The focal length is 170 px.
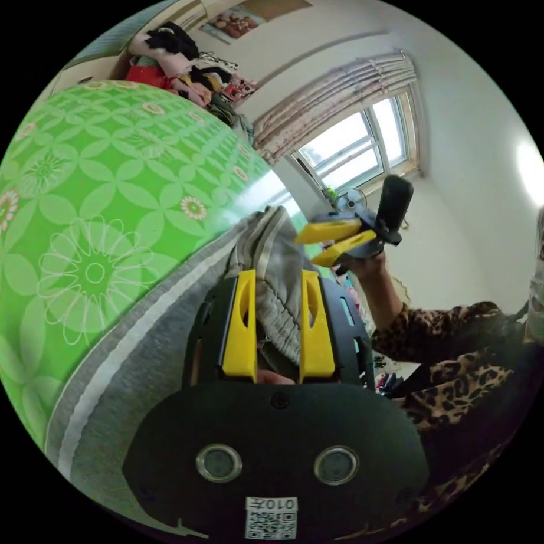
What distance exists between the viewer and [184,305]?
15.5 cm

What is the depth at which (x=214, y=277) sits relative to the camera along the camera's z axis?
0.20 m

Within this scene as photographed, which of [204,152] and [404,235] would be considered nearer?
[204,152]

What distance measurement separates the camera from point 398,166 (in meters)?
2.46

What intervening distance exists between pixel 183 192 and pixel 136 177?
0.09m

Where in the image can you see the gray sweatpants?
(123, 363)

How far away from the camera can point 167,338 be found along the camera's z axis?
0.416 ft

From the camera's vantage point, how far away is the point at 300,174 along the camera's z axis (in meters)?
2.31

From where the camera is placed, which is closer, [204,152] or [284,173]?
[204,152]

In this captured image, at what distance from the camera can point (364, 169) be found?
8.885 feet

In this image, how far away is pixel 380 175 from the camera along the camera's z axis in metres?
2.69

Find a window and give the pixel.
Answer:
(359, 145)

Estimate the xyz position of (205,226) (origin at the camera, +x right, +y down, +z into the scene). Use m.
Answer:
(-0.107, -0.072, 0.250)

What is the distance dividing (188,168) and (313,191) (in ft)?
9.27

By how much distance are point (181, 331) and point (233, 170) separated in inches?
17.41

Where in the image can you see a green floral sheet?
[98,220]

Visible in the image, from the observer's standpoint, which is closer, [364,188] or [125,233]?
[125,233]

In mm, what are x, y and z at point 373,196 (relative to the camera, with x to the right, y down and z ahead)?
(2167, -1633, 2970)

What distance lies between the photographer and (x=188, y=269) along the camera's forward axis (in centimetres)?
16.9

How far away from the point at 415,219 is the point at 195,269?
376.5 centimetres
